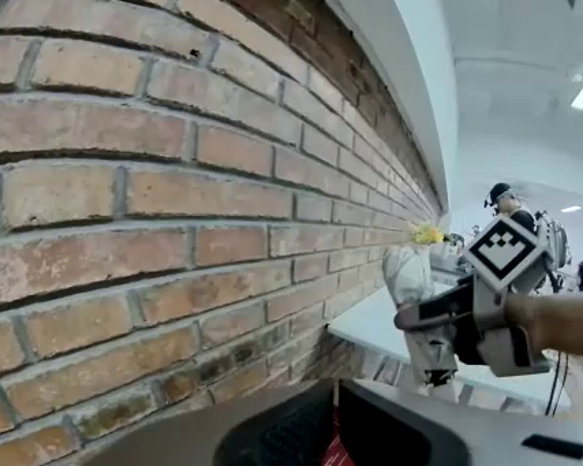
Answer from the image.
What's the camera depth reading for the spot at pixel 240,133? 27.4 cm
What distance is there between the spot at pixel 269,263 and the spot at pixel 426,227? 82.3 cm
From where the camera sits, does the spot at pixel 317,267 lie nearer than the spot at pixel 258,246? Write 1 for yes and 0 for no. 0
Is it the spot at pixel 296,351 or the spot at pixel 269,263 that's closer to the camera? the spot at pixel 269,263
